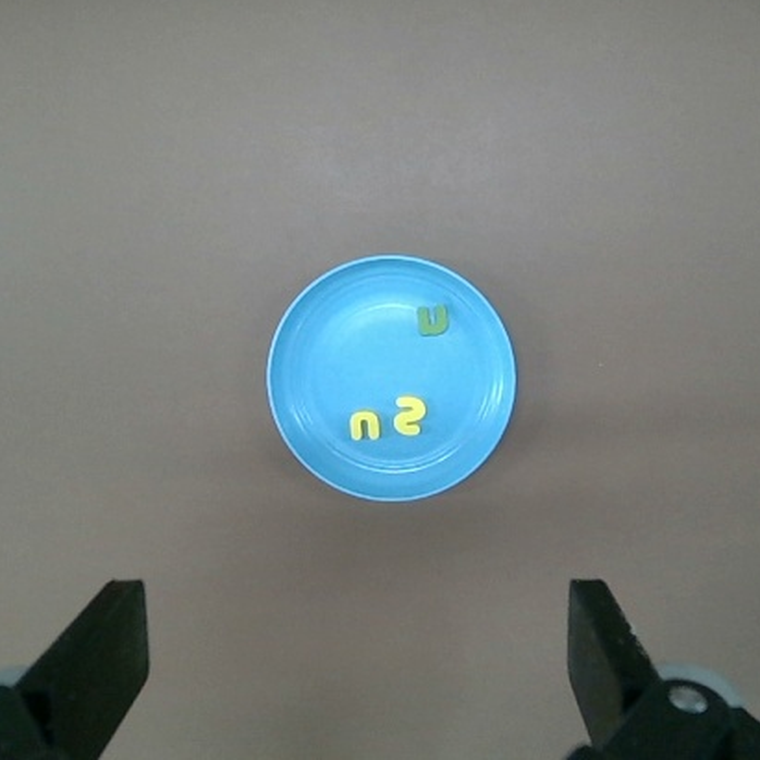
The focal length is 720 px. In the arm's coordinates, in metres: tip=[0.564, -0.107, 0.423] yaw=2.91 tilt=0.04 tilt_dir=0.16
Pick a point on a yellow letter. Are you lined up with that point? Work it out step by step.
Yellow letter: at (409, 418)
Spot straight below the gripper: (412, 347)
Error right in the picture ≈ -0.003 m
Error up in the picture ≈ -0.058 m
Picture right, in the arm's axes = (cos(yaw), sin(yaw)) = (cos(2.91), sin(2.91)) = (-0.973, 0.230)
Picture up, in the arm's axes = (-sin(yaw), cos(yaw)) = (-0.230, -0.973)
Move = error right × picture right + error up × picture up = -0.003 × (-0.973, 0.230) + (-0.058) × (-0.230, -0.973) = (0.016, 0.056) m
New position = tip + move = (0.564, -0.107) + (0.016, 0.056) = (0.580, -0.051) m
Length of the move = √(0.016² + 0.056²) = 0.058 m
Lined up (within 0.02 m)? 0.058 ≥ 0.02, so no
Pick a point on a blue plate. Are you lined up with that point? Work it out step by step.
Blue plate: at (389, 357)
Spot straight below the gripper: (412, 347)
Error right in the picture ≈ -0.020 m
Error up in the picture ≈ -0.009 m
Picture right, in the arm's axes = (cos(yaw), sin(yaw)) = (cos(2.91), sin(2.91)) = (-0.973, 0.230)
Picture up, in the arm's axes = (-sin(yaw), cos(yaw)) = (-0.230, -0.973)
Move = error right × picture right + error up × picture up = -0.020 × (-0.973, 0.230) + (-0.009) × (-0.230, -0.973) = (0.022, 0.004) m
New position = tip + move = (0.564, -0.107) + (0.022, 0.004) = (0.586, -0.103) m
Length of the move = √(0.022² + 0.004²) = 0.022 m
Lined up (within 0.02 m)? 0.022 ≥ 0.02, so no
